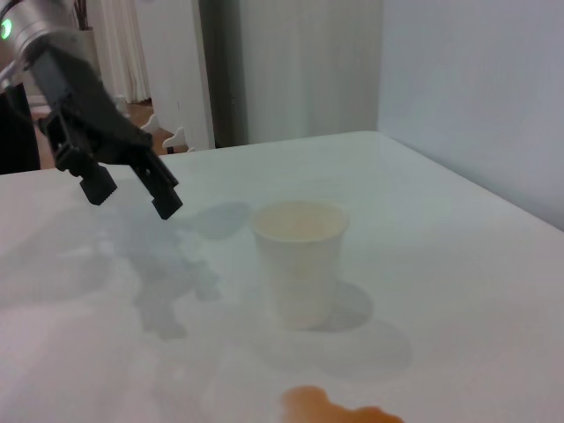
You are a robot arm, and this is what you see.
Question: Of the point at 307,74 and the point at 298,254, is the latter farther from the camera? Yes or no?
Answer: No

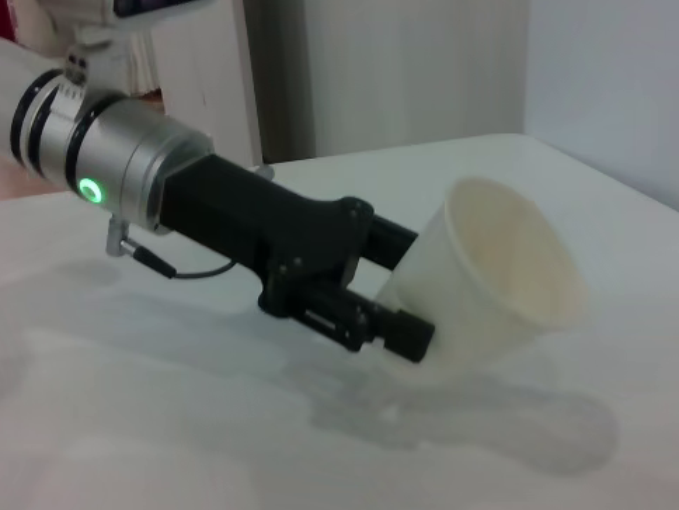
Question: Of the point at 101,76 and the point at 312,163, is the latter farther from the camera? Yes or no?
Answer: Yes

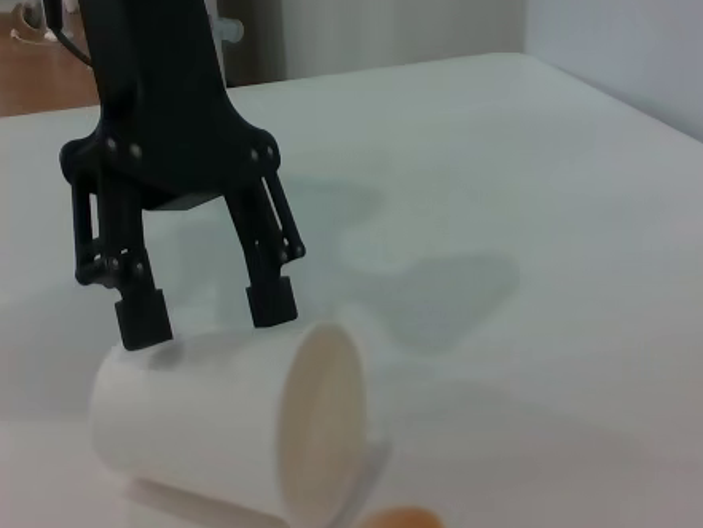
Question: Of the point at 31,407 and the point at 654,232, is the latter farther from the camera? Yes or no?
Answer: Yes

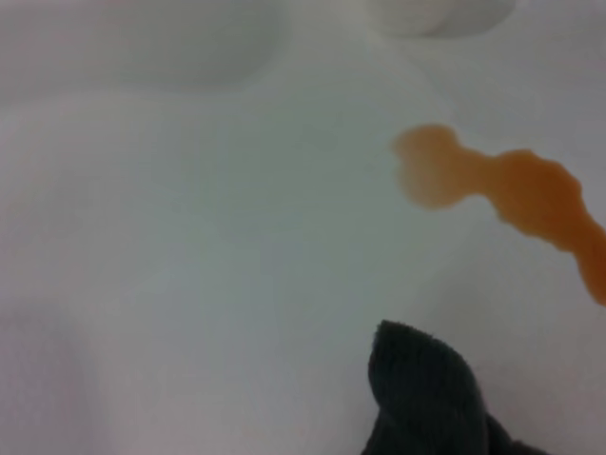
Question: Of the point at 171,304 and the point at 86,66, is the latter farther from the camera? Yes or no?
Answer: Yes

